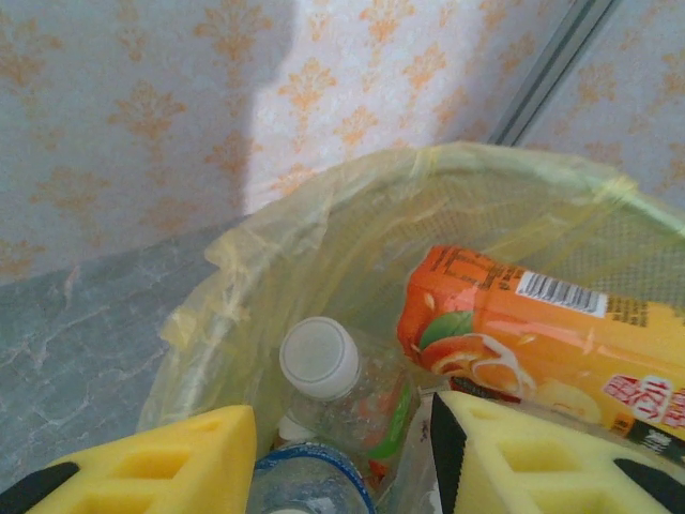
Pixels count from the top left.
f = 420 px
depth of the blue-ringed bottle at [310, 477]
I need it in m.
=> Around 0.159 m
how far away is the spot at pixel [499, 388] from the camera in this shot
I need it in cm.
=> Around 18.4 cm
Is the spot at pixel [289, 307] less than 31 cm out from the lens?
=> Yes
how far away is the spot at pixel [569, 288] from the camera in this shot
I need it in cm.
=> Around 17.7 cm
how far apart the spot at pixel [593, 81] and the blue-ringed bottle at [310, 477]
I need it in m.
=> Around 0.569 m
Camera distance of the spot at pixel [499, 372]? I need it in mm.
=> Around 179 mm
